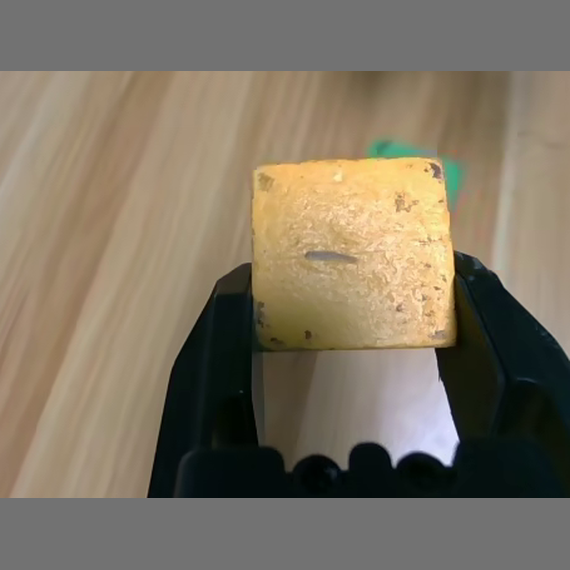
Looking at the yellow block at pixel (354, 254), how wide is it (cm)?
4.4 cm.
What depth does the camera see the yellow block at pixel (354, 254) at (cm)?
10.8 cm.
